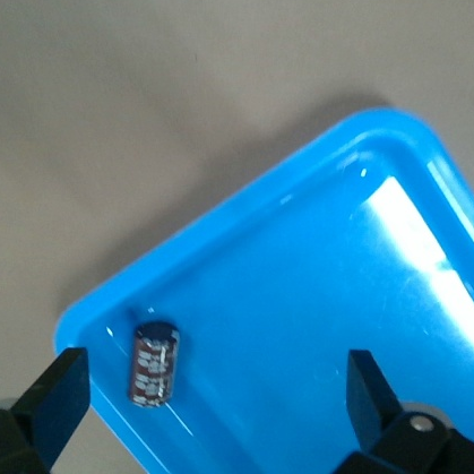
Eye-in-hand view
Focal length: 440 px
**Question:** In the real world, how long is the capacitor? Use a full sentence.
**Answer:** From one end to the other, the capacitor is roughly 5.2 centimetres.

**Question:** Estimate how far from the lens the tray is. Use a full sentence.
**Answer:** The range from the camera to the tray is 28.2 centimetres.

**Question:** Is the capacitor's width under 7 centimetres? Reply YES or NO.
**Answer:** YES

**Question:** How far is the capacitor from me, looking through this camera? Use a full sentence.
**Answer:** The capacitor is at a depth of 26.9 centimetres.

